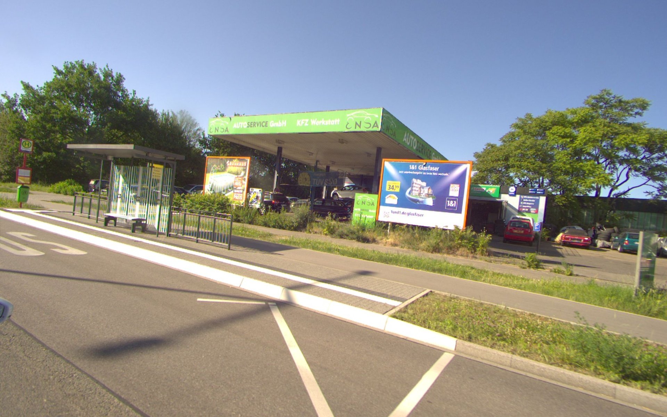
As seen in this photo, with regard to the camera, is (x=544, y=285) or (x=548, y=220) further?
(x=548, y=220)

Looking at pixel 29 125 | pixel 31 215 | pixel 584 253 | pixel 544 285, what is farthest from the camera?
pixel 29 125

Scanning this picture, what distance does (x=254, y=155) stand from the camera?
165ft

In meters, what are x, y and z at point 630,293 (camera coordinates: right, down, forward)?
(6.54, 1.61, 7.58)

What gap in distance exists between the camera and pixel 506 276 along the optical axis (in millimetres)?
9869

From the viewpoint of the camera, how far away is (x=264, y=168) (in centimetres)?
5032

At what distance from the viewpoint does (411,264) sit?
9.89 metres

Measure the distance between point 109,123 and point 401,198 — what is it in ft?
110

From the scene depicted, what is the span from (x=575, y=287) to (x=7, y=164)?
5191cm

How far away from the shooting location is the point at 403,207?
1495 cm

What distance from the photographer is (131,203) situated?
12.4 m

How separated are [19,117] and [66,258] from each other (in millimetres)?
39917

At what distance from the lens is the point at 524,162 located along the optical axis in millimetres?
33627

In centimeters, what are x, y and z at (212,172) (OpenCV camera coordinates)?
(-751, -268, 2096)

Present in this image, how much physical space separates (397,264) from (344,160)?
18091 millimetres

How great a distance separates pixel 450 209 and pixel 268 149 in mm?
16748

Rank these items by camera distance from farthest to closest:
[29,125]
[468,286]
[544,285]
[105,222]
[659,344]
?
1. [29,125]
2. [105,222]
3. [544,285]
4. [468,286]
5. [659,344]

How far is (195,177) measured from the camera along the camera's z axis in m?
42.7

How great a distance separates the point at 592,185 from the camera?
35.7 metres

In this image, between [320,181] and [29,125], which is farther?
[29,125]

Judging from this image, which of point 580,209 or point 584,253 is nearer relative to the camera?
point 584,253

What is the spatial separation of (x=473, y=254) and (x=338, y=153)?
45.7ft

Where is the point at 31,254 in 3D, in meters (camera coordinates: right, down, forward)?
(-6.46, 0.75, 7.31)
